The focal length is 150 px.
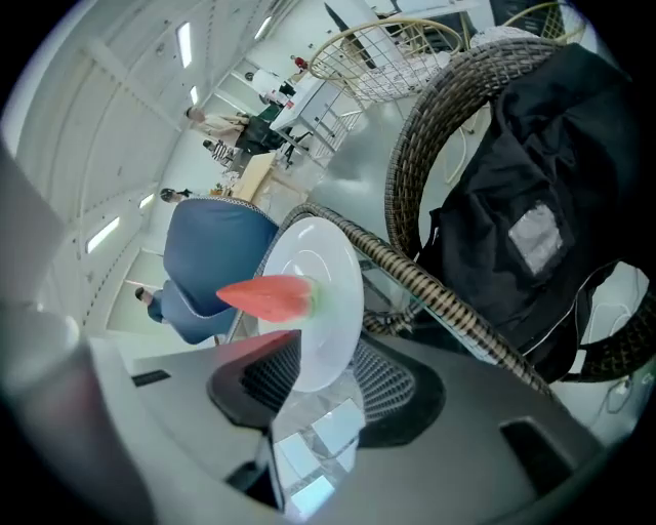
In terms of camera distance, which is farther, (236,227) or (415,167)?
(236,227)

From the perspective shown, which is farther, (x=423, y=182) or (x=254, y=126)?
(x=254, y=126)

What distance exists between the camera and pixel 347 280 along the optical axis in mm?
100

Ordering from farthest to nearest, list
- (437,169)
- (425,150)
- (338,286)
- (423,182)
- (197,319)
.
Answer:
1. (437,169)
2. (197,319)
3. (423,182)
4. (425,150)
5. (338,286)

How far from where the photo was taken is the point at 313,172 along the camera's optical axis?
1.745m

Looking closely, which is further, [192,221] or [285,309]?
[192,221]

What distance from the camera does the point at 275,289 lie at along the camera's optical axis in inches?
4.25

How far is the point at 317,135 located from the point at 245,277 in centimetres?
120.1

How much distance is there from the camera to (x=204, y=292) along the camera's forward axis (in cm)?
46.1

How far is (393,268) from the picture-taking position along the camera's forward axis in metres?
0.103

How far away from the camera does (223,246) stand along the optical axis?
420 mm

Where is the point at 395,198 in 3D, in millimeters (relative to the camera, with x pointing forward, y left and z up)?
(219, -105, 92)

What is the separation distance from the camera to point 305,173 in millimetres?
1831

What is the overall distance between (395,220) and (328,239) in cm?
17.0

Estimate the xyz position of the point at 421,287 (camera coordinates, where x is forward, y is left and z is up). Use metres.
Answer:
(0.088, -0.060, -0.019)

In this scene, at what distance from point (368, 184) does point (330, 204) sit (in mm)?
315

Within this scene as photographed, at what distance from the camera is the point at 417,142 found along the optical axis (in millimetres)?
175

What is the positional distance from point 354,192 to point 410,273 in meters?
1.037

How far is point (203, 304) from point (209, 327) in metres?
0.353

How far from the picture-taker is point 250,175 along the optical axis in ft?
3.917

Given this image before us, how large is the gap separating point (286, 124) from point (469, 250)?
149.2cm

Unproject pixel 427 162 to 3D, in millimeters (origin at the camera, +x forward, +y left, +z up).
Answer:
(198, -161, 152)

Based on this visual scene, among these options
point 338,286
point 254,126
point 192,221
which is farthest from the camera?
point 254,126
